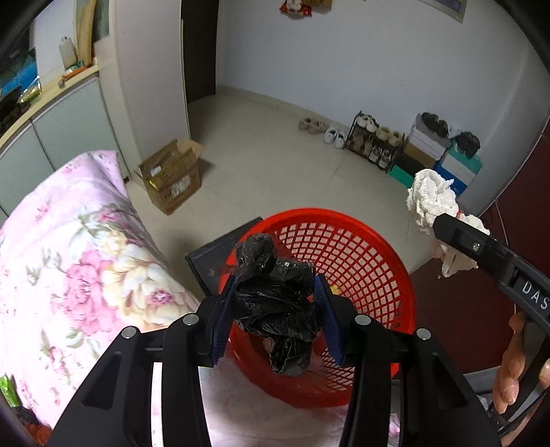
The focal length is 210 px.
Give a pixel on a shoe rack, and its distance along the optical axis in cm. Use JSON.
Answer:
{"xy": [375, 144], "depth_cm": 135.6}

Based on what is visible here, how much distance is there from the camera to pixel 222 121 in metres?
1.547

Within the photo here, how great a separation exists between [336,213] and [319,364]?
201mm

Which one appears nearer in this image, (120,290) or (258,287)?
(258,287)

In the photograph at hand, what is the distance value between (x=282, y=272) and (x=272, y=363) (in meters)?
0.050

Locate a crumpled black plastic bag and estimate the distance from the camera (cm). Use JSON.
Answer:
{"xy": [275, 296], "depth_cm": 9.6}

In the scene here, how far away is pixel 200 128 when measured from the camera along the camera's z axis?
4.769ft

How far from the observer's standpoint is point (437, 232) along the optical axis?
113 millimetres

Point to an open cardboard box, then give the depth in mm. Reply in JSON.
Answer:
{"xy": [172, 179], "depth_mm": 885}

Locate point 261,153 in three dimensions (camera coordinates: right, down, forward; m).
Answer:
(-0.088, -0.494, 1.338)

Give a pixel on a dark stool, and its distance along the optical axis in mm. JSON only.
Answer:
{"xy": [213, 258], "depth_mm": 375}

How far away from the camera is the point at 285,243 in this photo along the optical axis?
0.838ft

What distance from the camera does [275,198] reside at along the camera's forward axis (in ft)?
3.711

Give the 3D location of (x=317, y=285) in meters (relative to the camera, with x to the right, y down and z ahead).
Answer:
(0.023, 0.031, 0.109)

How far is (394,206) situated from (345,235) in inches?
48.29

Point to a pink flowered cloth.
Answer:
(69, 275)

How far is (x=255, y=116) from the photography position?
164.6cm

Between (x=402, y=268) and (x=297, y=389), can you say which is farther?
(x=402, y=268)

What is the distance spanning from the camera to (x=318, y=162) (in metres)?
1.360

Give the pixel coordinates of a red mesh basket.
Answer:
(361, 254)

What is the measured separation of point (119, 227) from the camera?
0.180m

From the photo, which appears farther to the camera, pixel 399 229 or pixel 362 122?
pixel 362 122

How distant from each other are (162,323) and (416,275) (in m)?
0.979
